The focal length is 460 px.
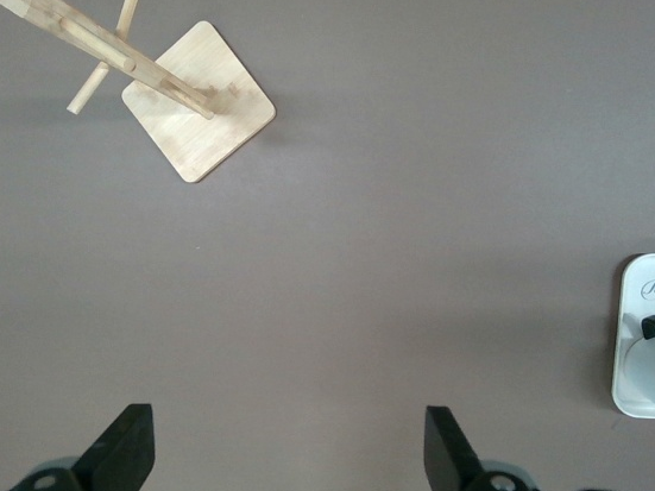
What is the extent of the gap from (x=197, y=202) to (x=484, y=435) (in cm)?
52.1

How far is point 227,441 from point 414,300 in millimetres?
348

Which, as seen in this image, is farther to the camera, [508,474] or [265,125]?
[265,125]

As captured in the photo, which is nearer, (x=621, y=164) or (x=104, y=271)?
(x=621, y=164)

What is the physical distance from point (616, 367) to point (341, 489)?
1.367 ft

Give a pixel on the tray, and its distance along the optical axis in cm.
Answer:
(637, 306), 60.9 cm

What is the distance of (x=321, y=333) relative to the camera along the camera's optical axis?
0.651 m

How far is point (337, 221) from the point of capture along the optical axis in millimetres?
637

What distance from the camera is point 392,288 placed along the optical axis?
25.10 inches

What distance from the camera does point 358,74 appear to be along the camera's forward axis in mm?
619

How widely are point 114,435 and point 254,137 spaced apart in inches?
21.74

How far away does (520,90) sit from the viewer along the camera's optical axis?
1.979 ft

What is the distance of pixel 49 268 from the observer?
678 millimetres

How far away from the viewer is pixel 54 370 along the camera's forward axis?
691 millimetres

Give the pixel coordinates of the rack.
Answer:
(197,114)

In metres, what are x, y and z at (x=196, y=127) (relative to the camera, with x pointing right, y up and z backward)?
(-0.180, 0.162, -0.635)

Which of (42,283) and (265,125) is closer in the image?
(265,125)

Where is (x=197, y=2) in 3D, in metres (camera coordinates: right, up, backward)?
(-0.177, 0.331, -0.629)

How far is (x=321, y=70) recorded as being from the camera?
2.042 feet
